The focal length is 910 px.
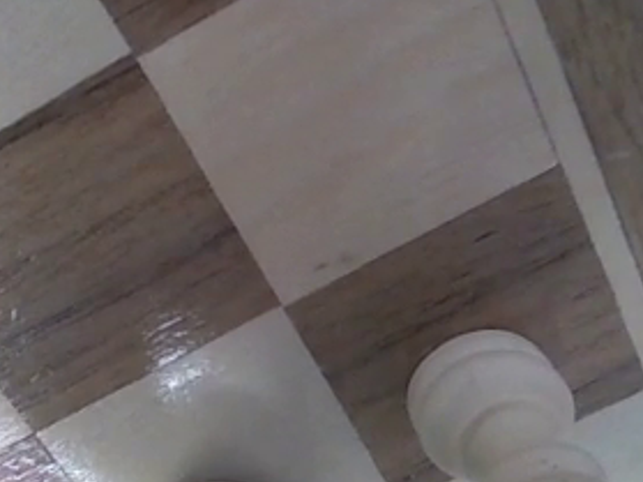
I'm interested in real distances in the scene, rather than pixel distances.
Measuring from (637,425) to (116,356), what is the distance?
0.194 feet

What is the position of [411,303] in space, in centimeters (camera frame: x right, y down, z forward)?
(0.9, 0.7, 9.6)

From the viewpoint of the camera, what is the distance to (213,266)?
91 millimetres

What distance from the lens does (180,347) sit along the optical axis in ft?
0.31

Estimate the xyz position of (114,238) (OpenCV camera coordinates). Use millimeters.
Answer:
(-21, 0, 88)

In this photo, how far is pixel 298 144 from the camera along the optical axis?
0.09 metres

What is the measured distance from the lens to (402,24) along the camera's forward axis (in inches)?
3.34

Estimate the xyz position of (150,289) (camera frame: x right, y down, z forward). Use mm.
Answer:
(-17, 5, 90)

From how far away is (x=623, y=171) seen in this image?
94 mm

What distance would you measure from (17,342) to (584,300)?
60 millimetres

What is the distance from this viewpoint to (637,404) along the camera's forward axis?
0.10 metres

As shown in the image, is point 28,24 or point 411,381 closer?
point 28,24

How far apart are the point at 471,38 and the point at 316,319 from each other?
0.102 ft

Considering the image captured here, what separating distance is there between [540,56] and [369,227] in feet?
0.07

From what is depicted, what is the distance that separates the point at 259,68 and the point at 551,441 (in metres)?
0.04

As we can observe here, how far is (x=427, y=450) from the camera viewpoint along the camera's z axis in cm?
9.9

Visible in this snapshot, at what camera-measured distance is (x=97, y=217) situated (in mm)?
87

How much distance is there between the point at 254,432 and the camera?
9.8 centimetres
